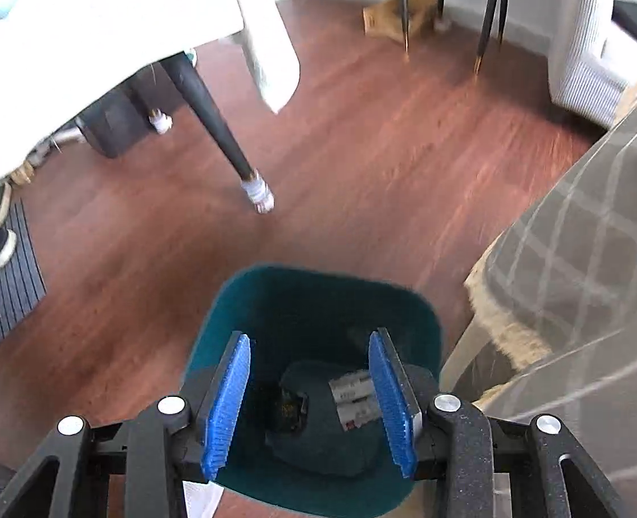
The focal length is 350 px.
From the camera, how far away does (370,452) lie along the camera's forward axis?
47.6cm

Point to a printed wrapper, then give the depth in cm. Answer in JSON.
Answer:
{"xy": [352, 393], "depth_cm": 52.6}

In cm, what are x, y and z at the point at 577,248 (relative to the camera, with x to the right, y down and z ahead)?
(13.6, -0.4, 14.7)

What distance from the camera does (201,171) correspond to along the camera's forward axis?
0.855m

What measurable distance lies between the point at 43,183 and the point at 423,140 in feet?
4.134

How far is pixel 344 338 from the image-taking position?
1.588ft

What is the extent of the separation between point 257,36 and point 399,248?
46.2cm

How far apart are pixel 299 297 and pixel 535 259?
0.259 meters

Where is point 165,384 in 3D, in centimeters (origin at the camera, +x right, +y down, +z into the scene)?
(-27.9, 23.2, 57.0)

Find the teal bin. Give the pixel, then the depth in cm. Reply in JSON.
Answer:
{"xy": [310, 318], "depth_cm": 44.1}

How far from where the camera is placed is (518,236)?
8.32 inches

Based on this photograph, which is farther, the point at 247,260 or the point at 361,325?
the point at 247,260

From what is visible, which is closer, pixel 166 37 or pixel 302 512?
pixel 302 512

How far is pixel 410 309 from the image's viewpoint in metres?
0.337

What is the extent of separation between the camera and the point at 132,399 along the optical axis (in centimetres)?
55.6

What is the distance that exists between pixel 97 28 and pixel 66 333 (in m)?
0.655

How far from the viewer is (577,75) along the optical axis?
0.641 m

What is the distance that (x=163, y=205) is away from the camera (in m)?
0.806

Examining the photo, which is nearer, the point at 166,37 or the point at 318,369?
the point at 166,37
